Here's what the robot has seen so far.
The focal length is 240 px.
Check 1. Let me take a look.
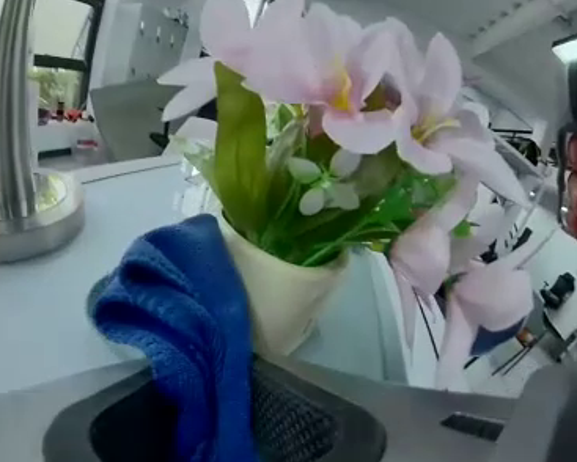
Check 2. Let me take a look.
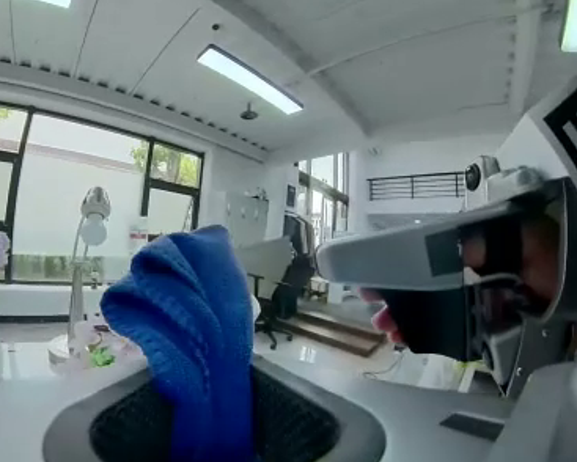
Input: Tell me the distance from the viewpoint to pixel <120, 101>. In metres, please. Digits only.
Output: 2.06
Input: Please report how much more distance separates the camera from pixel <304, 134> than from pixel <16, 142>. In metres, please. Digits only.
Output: 2.10
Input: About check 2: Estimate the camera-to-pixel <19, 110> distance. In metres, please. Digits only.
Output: 1.34
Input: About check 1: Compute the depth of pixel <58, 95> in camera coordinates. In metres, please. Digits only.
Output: 1.55
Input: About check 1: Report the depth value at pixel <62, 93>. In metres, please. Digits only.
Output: 1.58
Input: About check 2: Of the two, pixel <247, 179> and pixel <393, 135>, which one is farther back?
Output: pixel <247, 179>
